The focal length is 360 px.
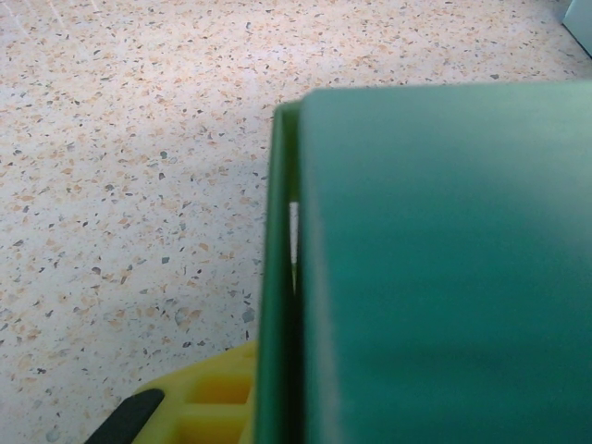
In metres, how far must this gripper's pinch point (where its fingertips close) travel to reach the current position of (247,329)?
0.034

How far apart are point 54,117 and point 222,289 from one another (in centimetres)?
12.7

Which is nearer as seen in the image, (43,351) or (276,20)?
(43,351)

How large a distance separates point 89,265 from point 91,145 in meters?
0.062

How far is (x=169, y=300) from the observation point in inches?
5.03

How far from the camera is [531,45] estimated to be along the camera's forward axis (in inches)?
7.75

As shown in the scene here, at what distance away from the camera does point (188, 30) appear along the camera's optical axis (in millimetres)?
208

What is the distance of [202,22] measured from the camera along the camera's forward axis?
0.695ft

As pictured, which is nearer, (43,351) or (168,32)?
(43,351)

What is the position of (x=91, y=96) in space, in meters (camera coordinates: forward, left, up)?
(0.181, 0.104, 0.063)

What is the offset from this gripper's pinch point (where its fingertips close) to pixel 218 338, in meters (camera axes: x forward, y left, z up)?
(0.028, 0.027, -0.005)

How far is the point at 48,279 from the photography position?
0.433ft

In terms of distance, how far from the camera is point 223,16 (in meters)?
0.215

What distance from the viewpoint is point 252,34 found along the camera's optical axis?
0.205 metres

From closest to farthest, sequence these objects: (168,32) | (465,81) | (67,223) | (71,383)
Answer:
(71,383) → (67,223) → (465,81) → (168,32)

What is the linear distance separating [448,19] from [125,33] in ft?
0.621

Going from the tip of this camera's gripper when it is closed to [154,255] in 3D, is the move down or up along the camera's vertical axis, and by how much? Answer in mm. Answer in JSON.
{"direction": "up", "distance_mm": 21}

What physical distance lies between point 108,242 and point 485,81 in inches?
7.57

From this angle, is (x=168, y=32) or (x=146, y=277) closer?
(x=146, y=277)

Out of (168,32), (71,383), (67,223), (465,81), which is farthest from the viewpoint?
(168,32)

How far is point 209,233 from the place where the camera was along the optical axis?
14.1cm

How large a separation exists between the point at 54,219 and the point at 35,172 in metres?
0.029

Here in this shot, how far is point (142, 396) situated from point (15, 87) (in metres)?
0.199

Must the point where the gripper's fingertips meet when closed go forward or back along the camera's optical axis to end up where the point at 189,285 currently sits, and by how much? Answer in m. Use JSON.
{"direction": "forward", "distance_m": 0.037}

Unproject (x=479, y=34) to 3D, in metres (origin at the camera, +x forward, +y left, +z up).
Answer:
(0.202, -0.104, 0.106)

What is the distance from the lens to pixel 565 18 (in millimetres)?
203

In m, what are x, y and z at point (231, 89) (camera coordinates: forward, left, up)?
(0.182, 0.033, 0.067)
